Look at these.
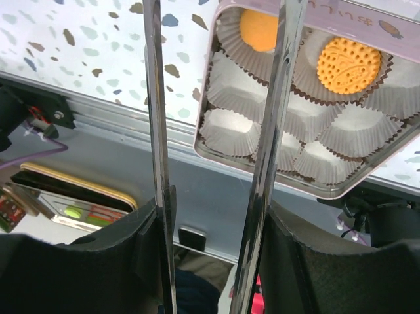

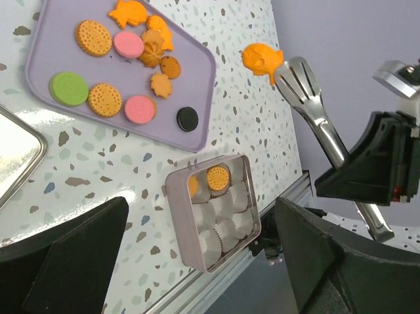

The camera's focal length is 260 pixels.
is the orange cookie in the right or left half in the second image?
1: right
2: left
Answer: 2
